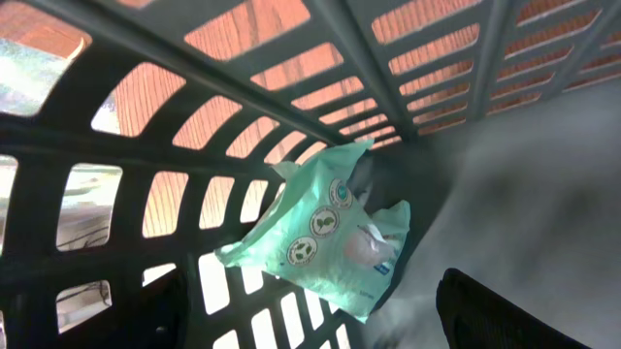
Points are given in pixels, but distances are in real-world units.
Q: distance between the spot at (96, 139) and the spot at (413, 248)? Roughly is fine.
18 cm
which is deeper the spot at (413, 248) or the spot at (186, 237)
the spot at (413, 248)
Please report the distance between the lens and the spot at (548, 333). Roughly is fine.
6 cm
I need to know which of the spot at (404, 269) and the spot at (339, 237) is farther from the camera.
the spot at (404, 269)
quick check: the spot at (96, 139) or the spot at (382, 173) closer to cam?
the spot at (96, 139)
